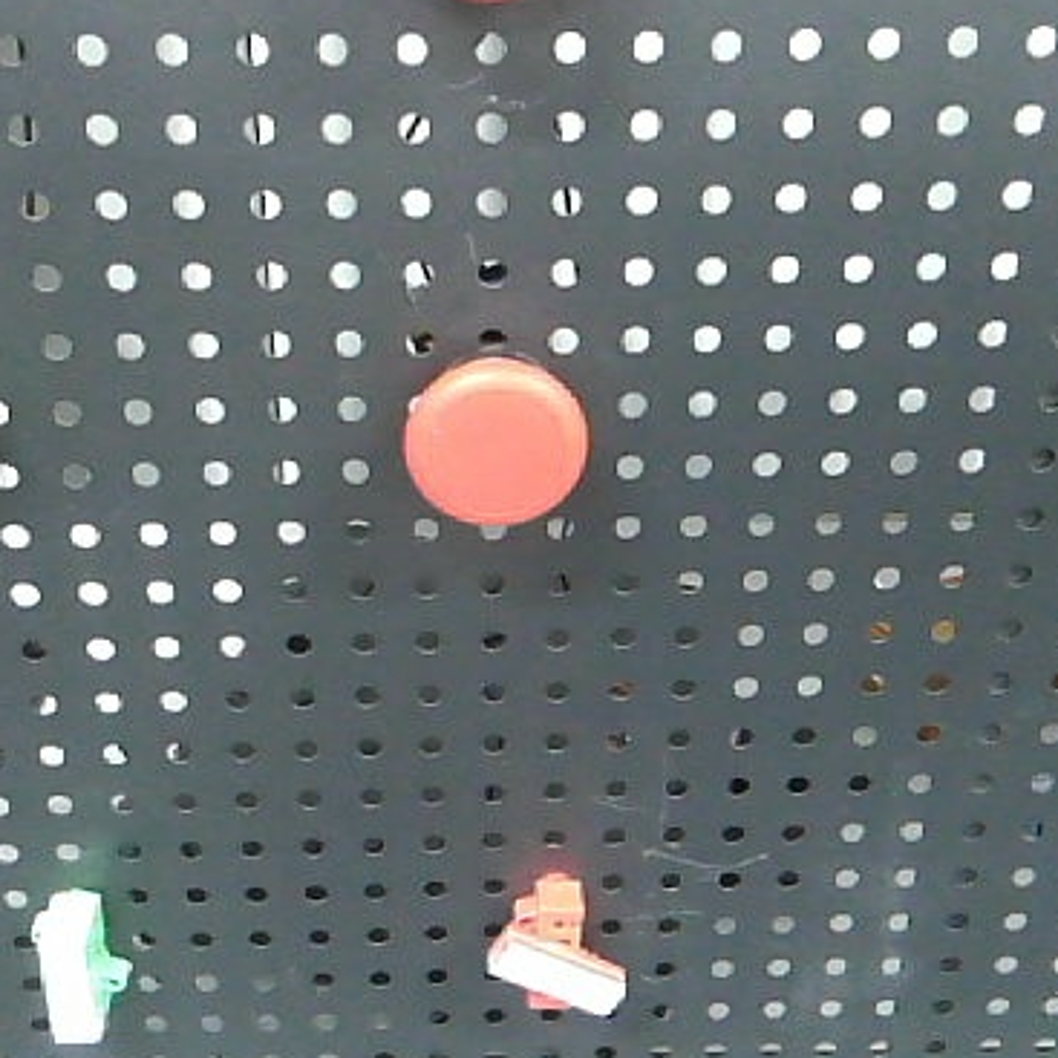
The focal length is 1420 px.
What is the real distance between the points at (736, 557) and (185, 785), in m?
0.151
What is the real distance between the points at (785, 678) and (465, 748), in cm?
8.2
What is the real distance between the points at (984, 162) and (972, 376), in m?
0.048
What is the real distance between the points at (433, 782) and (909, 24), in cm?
21.2
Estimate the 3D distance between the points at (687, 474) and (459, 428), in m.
0.061
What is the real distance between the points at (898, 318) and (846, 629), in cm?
8.1
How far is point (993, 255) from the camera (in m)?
0.306
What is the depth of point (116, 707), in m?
0.350
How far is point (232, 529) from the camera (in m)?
0.329
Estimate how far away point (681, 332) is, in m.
0.311
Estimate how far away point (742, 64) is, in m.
0.287
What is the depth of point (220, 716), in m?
0.352
